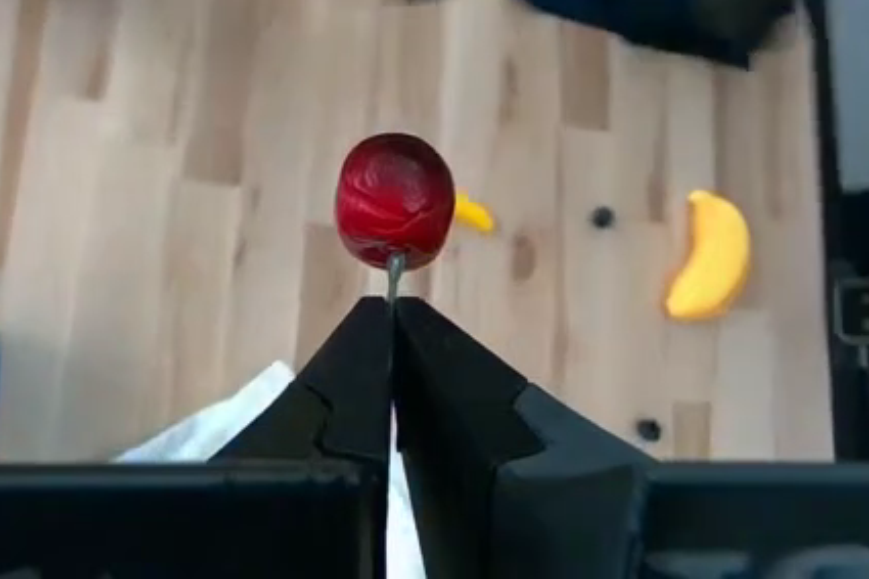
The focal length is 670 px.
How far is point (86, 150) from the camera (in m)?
0.415
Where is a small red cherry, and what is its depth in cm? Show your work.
Pixel: (393, 203)
Edge pixels: (391, 257), (399, 133)
Apparent size = √((399 − 391)² + (257 − 133)²) = 124 px
True size ≈ 2.1 cm
Depth = focal length × true size / apparent size = 670 × 2.1 / 124 = 11.3 cm
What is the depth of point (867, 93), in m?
1.696
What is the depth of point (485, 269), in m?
0.455
